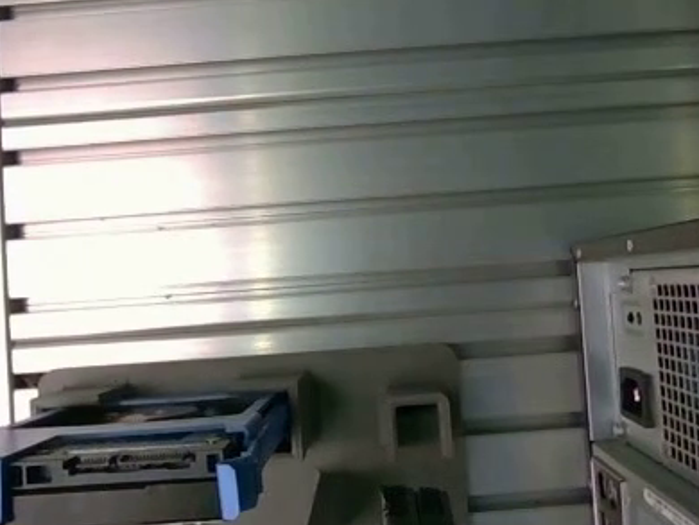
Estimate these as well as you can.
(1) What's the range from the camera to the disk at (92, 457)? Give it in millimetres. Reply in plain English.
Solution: The disk at (92, 457) lies at roughly 224 millimeters from the camera.
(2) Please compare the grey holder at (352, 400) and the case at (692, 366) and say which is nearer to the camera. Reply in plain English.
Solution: In the comparison between the grey holder at (352, 400) and the case at (692, 366), the closer to the camera is the case.
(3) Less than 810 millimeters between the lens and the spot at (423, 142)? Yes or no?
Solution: yes
